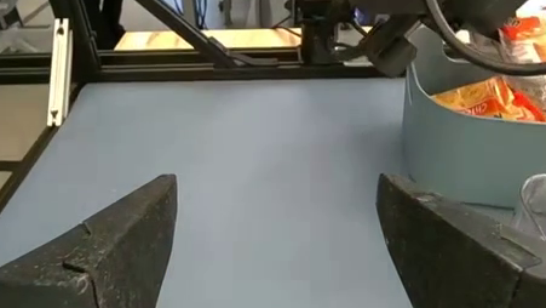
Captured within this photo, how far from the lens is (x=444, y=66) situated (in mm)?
466

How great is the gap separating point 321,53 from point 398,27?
26.9 centimetres

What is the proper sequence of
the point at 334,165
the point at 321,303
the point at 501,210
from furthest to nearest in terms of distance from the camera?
the point at 334,165, the point at 501,210, the point at 321,303

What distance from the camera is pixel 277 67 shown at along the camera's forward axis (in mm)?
591

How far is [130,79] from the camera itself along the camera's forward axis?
0.591 m

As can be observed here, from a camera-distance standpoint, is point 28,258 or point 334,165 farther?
point 334,165

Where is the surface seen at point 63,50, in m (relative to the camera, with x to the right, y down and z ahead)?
(-0.291, -0.143, 0.522)

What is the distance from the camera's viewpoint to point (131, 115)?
526 millimetres

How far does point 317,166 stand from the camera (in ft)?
1.472

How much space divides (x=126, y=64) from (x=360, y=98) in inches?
14.28

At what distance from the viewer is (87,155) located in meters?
0.465

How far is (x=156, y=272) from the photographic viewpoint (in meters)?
0.089

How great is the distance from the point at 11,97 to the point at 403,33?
57.5cm

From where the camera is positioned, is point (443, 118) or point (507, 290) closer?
point (507, 290)

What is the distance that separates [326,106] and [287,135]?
0.270 ft

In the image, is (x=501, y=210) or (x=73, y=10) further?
(x=73, y=10)

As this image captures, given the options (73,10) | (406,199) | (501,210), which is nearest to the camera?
(406,199)

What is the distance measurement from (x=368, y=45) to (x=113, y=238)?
305mm

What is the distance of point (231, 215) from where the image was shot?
39.7cm

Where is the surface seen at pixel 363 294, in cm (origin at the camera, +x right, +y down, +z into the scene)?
(7.4, 11.4, 33.6)

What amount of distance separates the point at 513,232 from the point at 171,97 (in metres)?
0.529

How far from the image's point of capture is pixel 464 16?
0.860 feet

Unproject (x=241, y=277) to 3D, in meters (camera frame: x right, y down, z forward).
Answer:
(-0.028, 0.105, 0.346)
